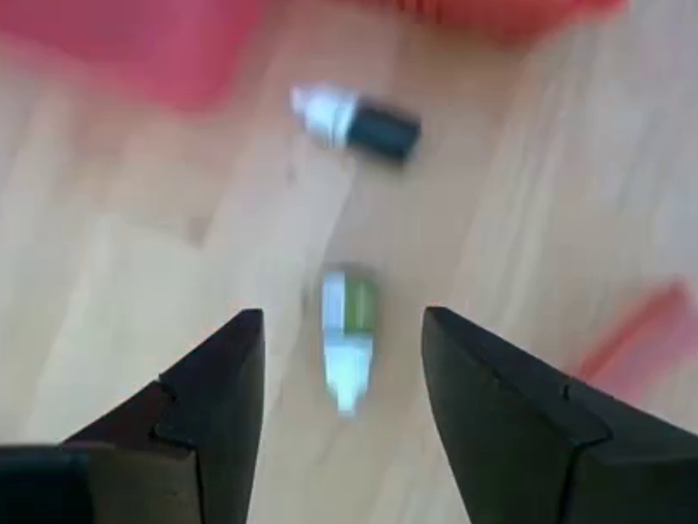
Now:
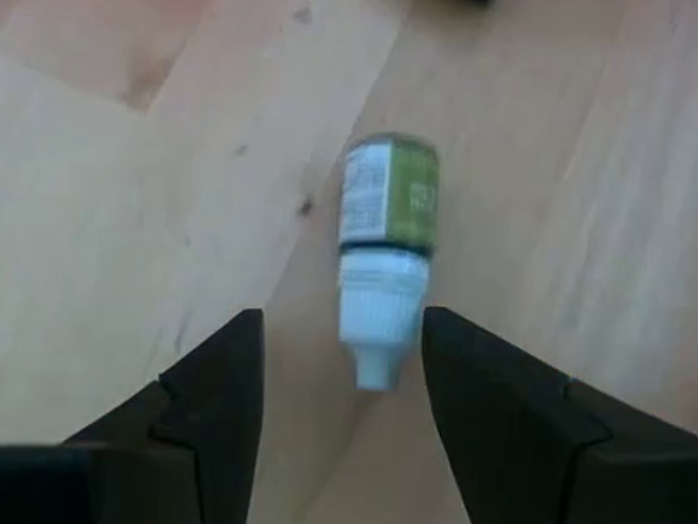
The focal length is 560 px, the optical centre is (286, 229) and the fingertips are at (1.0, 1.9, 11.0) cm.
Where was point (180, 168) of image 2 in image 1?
[225, 283]
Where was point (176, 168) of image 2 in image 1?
[223, 283]
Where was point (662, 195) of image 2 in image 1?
[514, 285]
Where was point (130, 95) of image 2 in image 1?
[189, 238]
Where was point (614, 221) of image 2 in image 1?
[485, 302]
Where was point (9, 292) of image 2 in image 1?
[136, 368]
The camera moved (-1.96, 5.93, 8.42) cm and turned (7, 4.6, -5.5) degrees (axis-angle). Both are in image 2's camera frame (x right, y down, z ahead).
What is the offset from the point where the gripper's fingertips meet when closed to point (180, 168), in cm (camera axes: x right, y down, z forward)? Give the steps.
Match in image 1: (225, 283)
Lens distortion: small
With the camera's turn undone = (225, 283) rotated by (-7, -4.6, 5.5) degrees = (169, 346)
Shift in y = 346 - 168 = 178 px
Pixels from centre = 346 - 229 = 117 px
Depth = (focal length × move down - pixels from centre × move ahead) / shift = (560 × 5.93 - 117 × 8.42) / 178 = (3320.8 - 985.14) / 178 = 2335.66 / 178 = 13.1 cm
Right of the camera = (x - centre x) × depth / focal length = (180 - 286) × 13.1 / 560 = -2.5 cm
Down from the camera = (y - centre y) × depth / focal length = (168 - 229) × 13.1 / 560 = -1.4 cm
Offset = (right, down, depth) - fingertips = (-2.5, -1.4, 13.1) - (1.0, 1.9, 11.0) = (-3.5, -3.3, 2.1) cm
Would the fingertips close on that exact spot? no
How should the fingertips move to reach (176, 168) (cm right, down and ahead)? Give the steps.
Match in image 1: (223, 283)
Lens distortion: small
With the camera's turn undone = (223, 283) rotated by (-7, -4.6, 5.5) degrees = (167, 346)
Shift in y = 346 - 168 = 178 px
Pixels from centre = 346 - 229 = 117 px
Depth = (focal length × move down - pixels from centre × move ahead) / shift = (560 × 5.93 - 117 × 8.42) / 178 = (3320.8 - 985.14) / 178 = 2335.66 / 178 = 13.1 cm
Right of the camera = (x - centre x) × depth / focal length = (176 - 286) × 13.1 / 560 = -2.6 cm
Down from the camera = (y - centre y) × depth / focal length = (168 - 229) × 13.1 / 560 = -1.4 cm
Offset = (right, down, depth) - fingertips = (-2.6, -1.4, 13.1) - (1.0, 1.9, 11.0) = (-3.6, -3.3, 2.1) cm
Would the fingertips close on that exact spot? no
